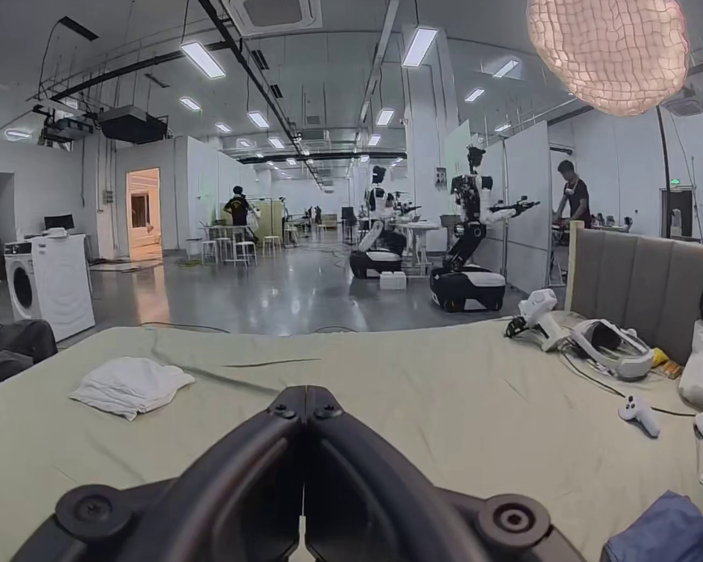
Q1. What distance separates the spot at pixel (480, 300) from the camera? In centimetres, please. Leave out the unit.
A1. 263.7

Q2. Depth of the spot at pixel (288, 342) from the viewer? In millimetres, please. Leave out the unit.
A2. 963

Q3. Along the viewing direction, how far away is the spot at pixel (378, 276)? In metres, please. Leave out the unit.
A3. 4.014

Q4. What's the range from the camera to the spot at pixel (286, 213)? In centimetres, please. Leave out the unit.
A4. 665.9

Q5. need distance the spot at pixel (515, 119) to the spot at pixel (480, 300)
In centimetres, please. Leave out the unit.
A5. 640.9

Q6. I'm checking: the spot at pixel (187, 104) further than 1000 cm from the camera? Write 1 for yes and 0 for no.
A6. 0

